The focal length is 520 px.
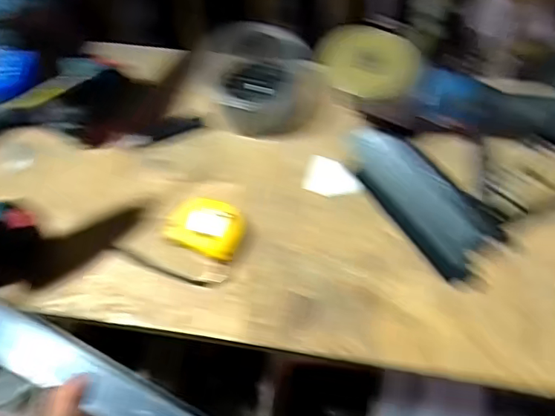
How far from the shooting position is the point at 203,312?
0.570m

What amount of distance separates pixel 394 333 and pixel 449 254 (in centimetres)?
10.5

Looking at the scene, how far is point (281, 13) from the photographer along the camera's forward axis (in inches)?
34.71

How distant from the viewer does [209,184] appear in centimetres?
62.8

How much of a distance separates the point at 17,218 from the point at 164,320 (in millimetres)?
202

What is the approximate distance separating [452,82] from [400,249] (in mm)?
194

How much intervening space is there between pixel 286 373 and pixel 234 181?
57.3cm

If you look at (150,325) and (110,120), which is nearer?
(150,325)

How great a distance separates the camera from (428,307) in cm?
56.7

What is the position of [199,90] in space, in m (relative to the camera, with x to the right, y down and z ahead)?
(-0.099, -0.149, 0.659)

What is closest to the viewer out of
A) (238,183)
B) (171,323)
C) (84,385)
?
(84,385)

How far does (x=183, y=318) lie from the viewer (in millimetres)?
568

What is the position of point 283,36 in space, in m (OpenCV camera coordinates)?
(0.007, -0.207, 0.634)

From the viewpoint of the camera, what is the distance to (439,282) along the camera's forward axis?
0.573 metres

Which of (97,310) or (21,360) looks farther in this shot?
(97,310)

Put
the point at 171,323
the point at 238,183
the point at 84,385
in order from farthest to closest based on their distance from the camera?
the point at 238,183 > the point at 171,323 > the point at 84,385

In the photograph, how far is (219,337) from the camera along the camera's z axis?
1.861ft

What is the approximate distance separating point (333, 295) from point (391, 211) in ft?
0.404

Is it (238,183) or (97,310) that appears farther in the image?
(238,183)

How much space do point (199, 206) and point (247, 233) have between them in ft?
0.238

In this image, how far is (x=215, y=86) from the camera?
25.93 inches

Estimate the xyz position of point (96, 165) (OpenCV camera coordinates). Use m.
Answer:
(-0.223, -0.053, 0.640)

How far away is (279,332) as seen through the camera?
55.2 cm
